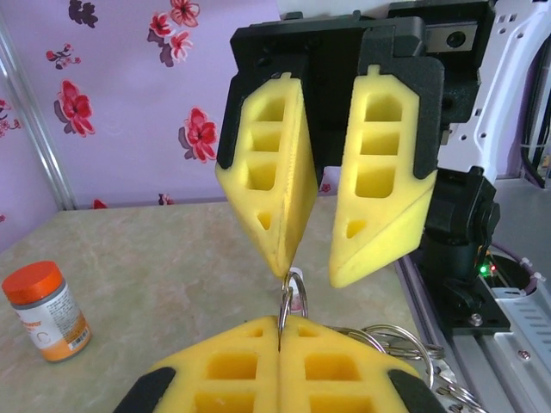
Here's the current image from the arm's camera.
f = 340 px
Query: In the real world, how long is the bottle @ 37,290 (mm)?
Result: 115 mm
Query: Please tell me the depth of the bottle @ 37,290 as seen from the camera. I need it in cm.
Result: 34.7 cm
